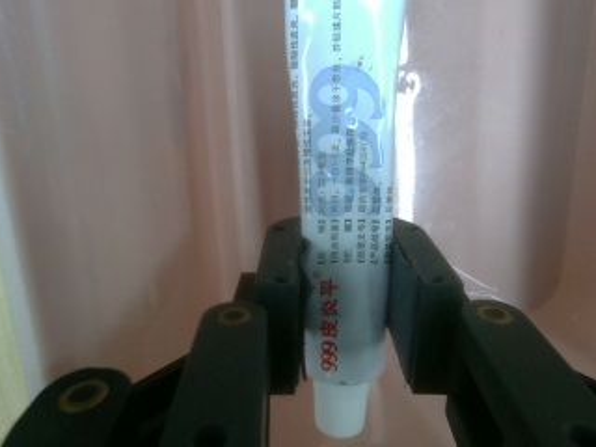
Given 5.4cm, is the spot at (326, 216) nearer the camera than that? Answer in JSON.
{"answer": false}
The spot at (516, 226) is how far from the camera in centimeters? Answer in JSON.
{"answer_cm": 17.9}
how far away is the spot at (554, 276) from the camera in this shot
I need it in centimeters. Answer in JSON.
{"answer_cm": 18.3}
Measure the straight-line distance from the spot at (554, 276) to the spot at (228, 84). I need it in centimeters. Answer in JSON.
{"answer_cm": 16.8}
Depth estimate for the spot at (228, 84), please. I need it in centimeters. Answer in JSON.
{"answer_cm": 16.3}
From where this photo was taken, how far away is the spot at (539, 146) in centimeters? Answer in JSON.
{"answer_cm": 17.0}
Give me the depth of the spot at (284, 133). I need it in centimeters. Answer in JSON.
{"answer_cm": 16.7}
